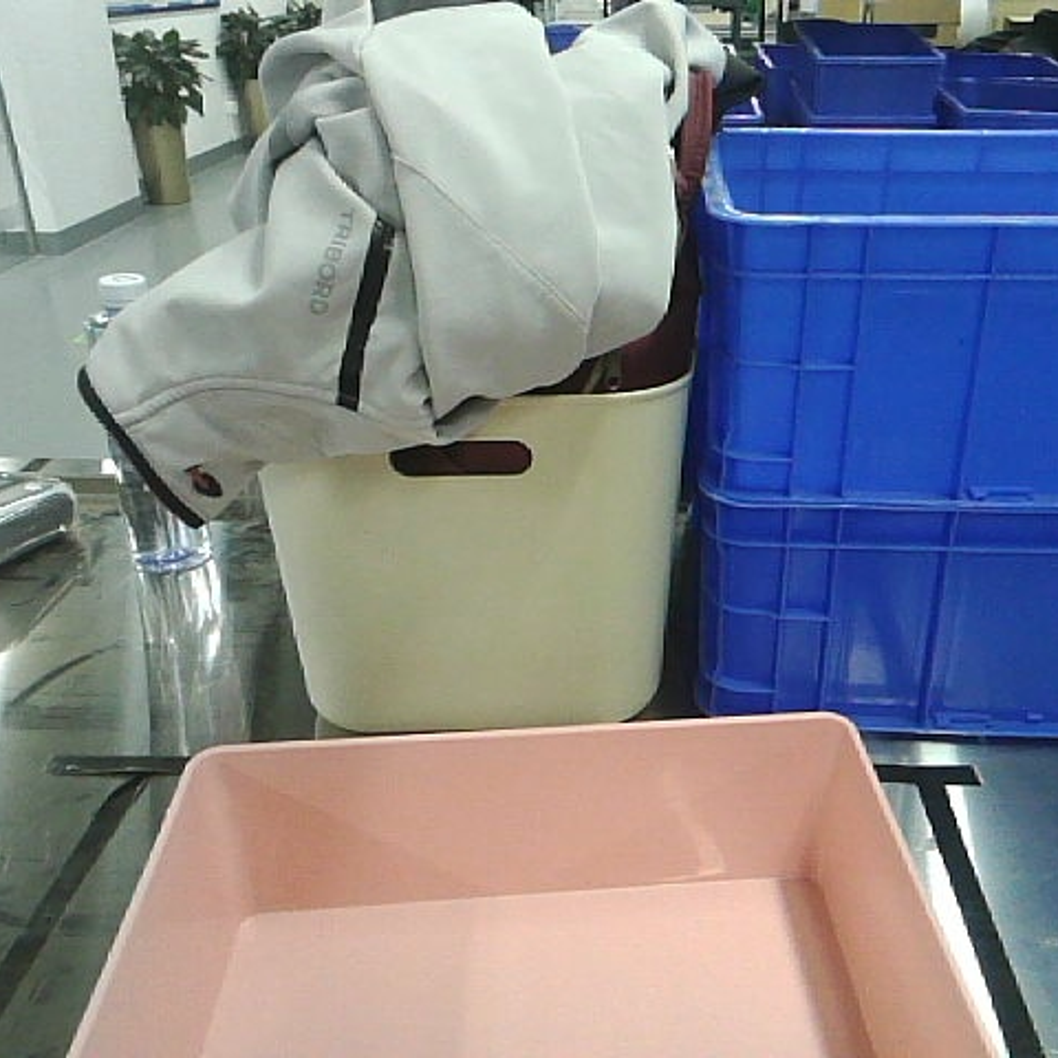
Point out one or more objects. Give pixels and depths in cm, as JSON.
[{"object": "pink plastic bin", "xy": [750, 878], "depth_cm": 57.4}, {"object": "cream plastic basket", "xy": [514, 567], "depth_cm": 62.6}, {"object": "clear water bottle", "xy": [168, 541], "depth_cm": 86.7}, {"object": "grey jacket", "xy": [437, 214], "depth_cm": 45.9}]
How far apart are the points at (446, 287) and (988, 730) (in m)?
0.443
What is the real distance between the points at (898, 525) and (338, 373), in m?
0.326
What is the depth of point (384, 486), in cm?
59.5
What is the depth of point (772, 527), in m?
0.629
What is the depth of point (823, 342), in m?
0.579
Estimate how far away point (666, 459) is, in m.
0.613
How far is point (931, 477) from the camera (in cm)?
61.1
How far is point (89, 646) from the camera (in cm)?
78.5
